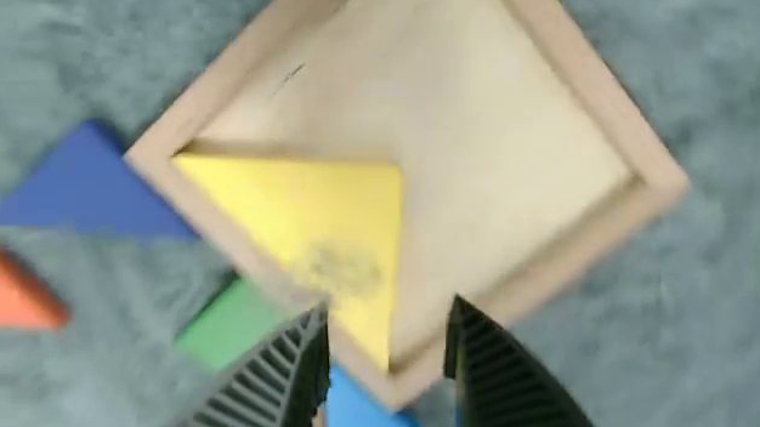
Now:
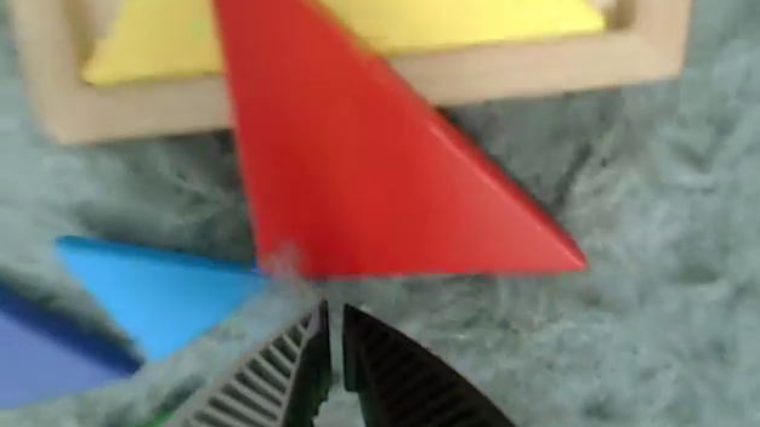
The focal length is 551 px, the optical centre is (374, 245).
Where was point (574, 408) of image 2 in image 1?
hidden
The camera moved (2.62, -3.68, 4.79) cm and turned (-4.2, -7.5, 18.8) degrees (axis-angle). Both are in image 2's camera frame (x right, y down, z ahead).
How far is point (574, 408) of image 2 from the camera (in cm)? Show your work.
In image 1: hidden, so can't triangulate
Estimated depth ≈ 13.6 cm
